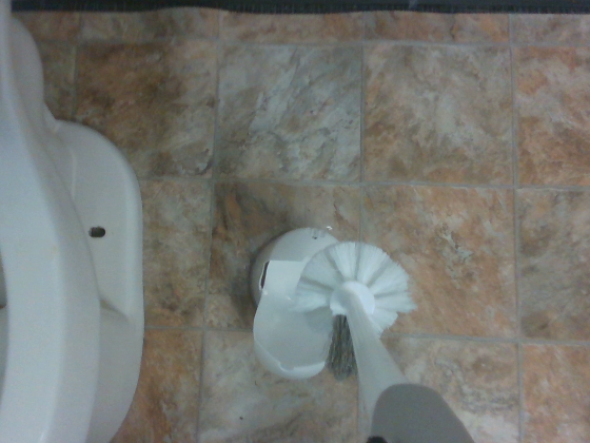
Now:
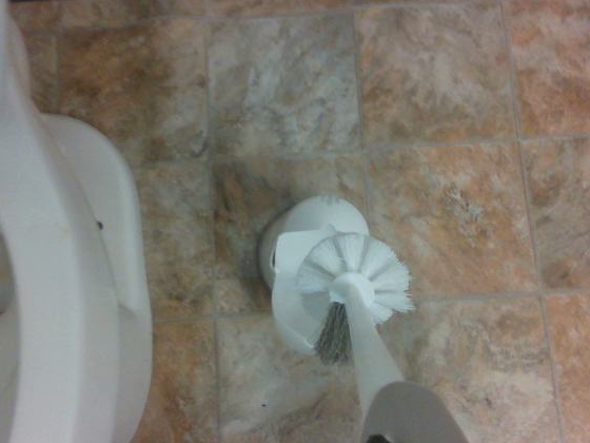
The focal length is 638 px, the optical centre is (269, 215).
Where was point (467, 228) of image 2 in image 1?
[454, 269]
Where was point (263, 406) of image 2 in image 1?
[241, 419]
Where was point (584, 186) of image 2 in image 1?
[573, 240]
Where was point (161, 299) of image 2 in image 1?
[155, 306]
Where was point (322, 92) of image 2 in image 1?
[327, 122]
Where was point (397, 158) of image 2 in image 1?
[393, 194]
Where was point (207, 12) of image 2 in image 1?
[224, 34]
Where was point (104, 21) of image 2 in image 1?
[126, 35]
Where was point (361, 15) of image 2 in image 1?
[371, 50]
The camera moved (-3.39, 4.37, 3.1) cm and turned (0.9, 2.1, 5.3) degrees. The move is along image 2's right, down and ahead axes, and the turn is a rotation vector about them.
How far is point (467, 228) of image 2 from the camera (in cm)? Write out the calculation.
In image 1: (454, 269)
Lens distortion: small
With the camera's turn undone = (454, 269) rotated by (-0.9, -2.1, -5.3) degrees = (434, 262)
Shift in y = 262 - 228 = 34 px
Pixels from centre = 262 - 215 = 47 px
Depth = (focal length · move down - pixels from centre · move ahead) / shift = (638 · 4.37 - 47 · 3.1) / 34 = (2788.06 - 145.7) / 34 = 2642.36 / 34 = 77.7 cm
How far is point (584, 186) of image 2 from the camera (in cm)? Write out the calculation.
In image 1: (573, 240)
Lens distortion: small
With the camera's turn undone = (573, 240) rotated by (-0.9, -2.1, -5.3) degrees = (546, 223)
Shift in x = 546 - 584 = -38 px
Pixels from centre = 546 - 269 = 277 px
Depth = (focal length · move right - pixels from centre · move ahead) / shift = (638 · (-3.39) - 277 · 3.1) / (-38) = (-2162.82 - 858.7) / (-38) = -3021.52 / (-38) = 79.5 cm
